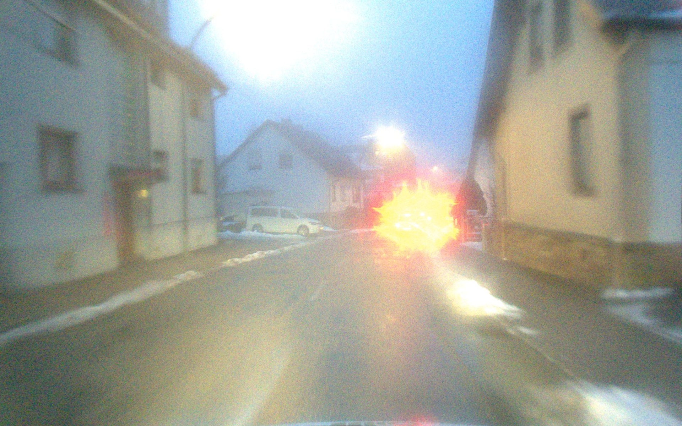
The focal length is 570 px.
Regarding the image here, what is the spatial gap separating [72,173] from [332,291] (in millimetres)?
6196

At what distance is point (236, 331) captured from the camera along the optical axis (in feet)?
25.0

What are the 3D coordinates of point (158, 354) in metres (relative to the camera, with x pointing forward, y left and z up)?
(6.42, 2.10, -1.55)

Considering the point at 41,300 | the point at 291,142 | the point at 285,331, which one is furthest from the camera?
the point at 291,142

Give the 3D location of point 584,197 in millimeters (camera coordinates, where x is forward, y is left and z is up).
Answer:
(11721, -4862, 242)

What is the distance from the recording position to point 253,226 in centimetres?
3552

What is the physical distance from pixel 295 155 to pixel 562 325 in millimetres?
40208

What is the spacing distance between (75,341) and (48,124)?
225 inches

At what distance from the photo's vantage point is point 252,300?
33.1 ft

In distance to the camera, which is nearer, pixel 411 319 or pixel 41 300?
pixel 411 319

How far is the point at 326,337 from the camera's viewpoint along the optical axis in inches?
284

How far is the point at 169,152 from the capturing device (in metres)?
18.2

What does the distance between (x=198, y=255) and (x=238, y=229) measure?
17098 millimetres

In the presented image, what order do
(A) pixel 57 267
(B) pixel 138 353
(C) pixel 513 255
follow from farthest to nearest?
1. (C) pixel 513 255
2. (A) pixel 57 267
3. (B) pixel 138 353

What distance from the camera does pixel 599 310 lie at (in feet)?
28.4

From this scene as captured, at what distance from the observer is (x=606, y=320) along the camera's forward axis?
7.93m

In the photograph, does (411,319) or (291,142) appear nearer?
(411,319)

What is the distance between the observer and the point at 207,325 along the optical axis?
787 cm

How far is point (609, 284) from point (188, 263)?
1121 cm

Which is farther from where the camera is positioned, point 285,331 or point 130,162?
point 130,162

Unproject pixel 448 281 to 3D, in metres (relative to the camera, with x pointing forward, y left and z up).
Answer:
(12.16, -2.16, -1.46)

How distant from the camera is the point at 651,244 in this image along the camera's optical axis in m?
9.56

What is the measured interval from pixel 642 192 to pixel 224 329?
7101 millimetres
